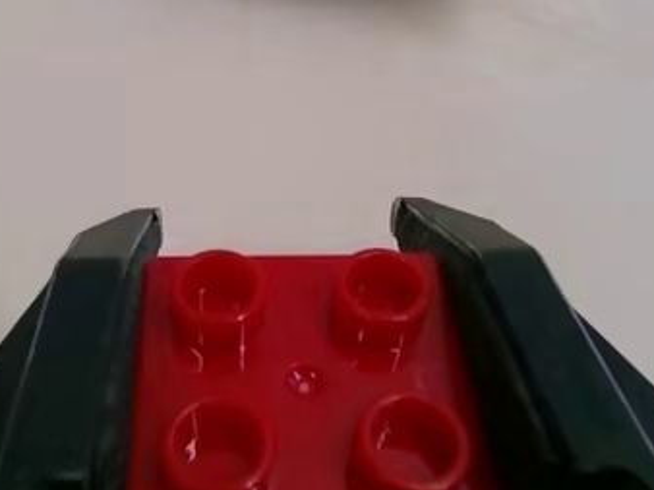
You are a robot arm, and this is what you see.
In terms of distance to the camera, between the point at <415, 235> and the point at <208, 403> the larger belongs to the point at <415, 235>.
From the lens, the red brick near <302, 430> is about 7 centimeters away.
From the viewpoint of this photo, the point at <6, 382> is 6 centimeters away.
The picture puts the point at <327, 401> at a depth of 7 centimeters.
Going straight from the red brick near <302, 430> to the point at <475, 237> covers 3 centimeters.
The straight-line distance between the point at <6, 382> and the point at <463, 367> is 4 centimeters.
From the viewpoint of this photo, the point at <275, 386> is 7 centimeters away.
